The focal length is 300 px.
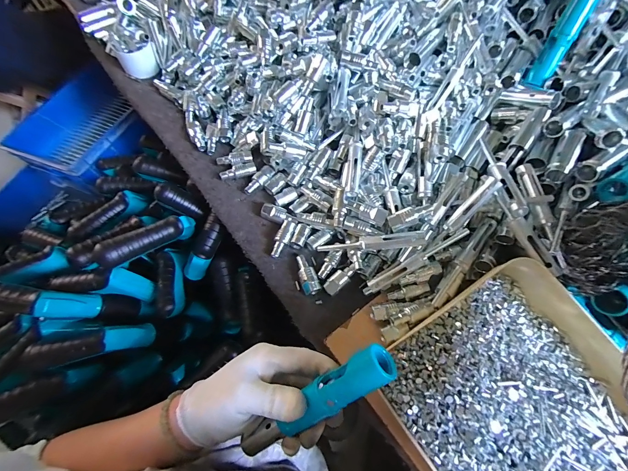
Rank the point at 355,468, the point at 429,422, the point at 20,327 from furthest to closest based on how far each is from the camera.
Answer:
the point at 355,468 > the point at 20,327 > the point at 429,422

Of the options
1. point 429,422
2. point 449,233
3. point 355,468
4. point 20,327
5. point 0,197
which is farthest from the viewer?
point 0,197

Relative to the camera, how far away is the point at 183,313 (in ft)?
1.606

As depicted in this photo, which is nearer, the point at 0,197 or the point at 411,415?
the point at 411,415

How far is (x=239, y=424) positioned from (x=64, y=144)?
3.015ft

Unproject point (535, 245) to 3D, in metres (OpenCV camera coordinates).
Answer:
(0.242, 0.011, 0.326)

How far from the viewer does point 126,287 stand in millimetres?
438

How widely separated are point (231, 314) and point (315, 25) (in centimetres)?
43.5

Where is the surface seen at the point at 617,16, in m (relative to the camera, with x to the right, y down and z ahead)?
(0.440, -0.318, 0.432)

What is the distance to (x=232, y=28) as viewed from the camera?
18.05 inches

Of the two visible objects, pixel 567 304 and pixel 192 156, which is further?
pixel 192 156

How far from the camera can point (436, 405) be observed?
0.959 feet

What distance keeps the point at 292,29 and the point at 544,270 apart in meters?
0.453

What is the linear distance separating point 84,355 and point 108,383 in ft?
0.198

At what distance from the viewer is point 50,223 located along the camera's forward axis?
555 millimetres

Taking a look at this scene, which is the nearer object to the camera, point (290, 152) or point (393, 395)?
point (393, 395)

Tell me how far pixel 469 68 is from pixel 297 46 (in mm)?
253

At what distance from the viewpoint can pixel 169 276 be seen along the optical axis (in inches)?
18.04

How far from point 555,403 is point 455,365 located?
0.116m

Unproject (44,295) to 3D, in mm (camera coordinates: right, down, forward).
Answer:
(-329, 73, 363)

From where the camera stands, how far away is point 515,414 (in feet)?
0.974

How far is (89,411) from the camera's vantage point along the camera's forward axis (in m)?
0.418

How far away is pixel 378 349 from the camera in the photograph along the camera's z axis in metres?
0.236
